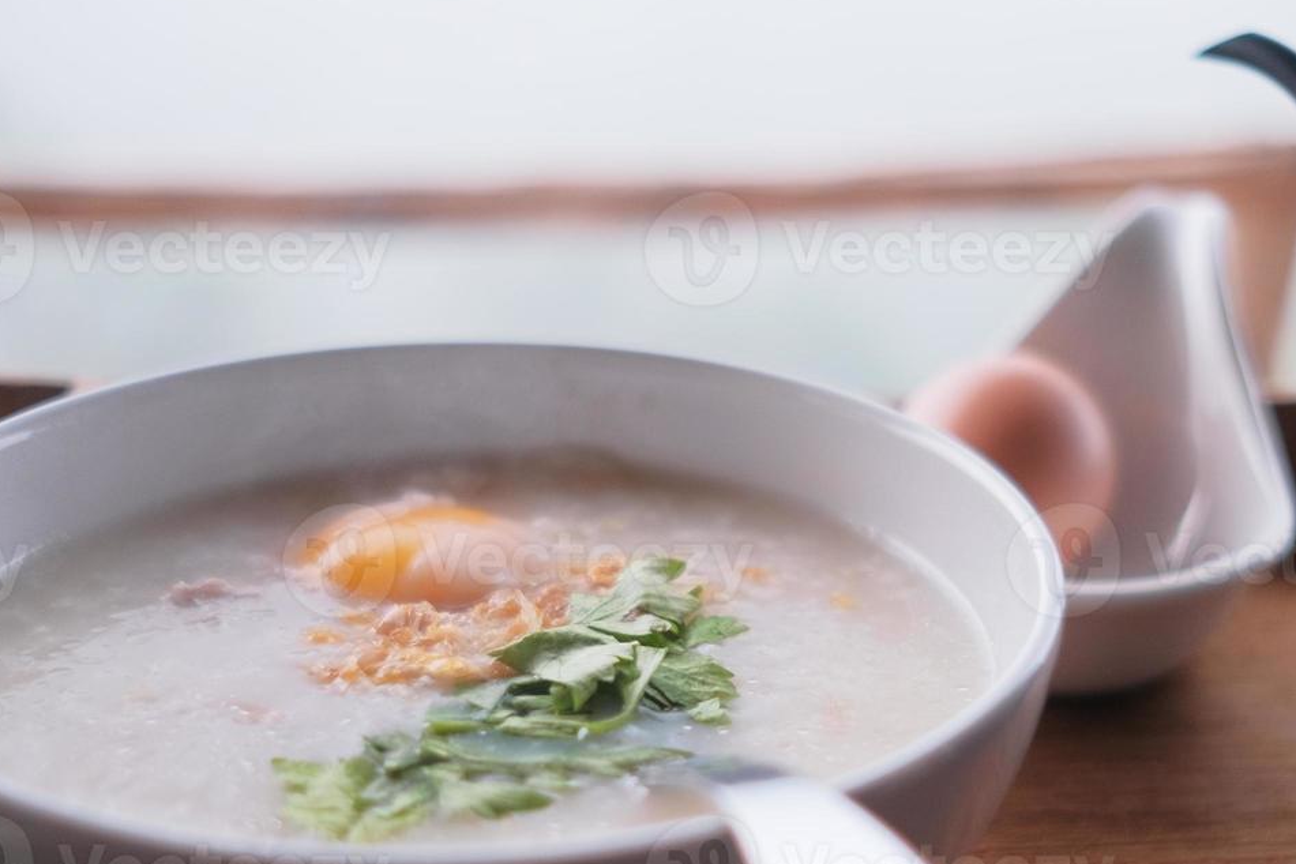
From the camera's point of view, is the bowl rim at 438,852 or the green herb garnish at 536,709 farther away?
the green herb garnish
Give me the range from the camera to the brown egg at 1033,438.
Approximately 51.4 centimetres.
Guess how far the congee in bowl at 442,652 is from the lens.
The camera is 39.4 centimetres from the congee in bowl at 442,652.
